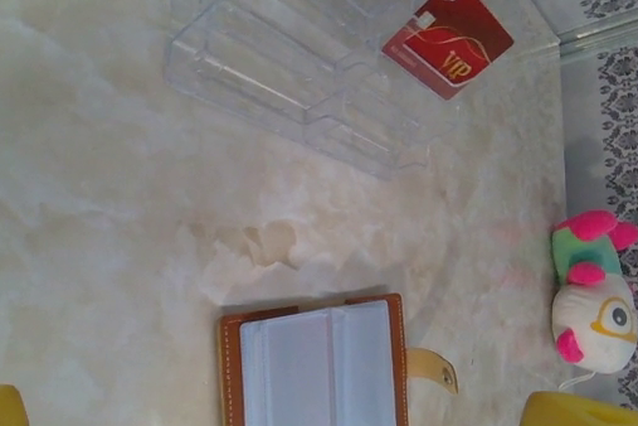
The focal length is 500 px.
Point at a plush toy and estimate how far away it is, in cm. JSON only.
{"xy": [594, 316], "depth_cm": 55.7}
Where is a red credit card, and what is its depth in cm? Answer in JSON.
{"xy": [451, 39], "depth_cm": 29.4}
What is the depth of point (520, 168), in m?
0.580
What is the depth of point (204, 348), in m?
0.238
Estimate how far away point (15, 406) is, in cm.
9.2
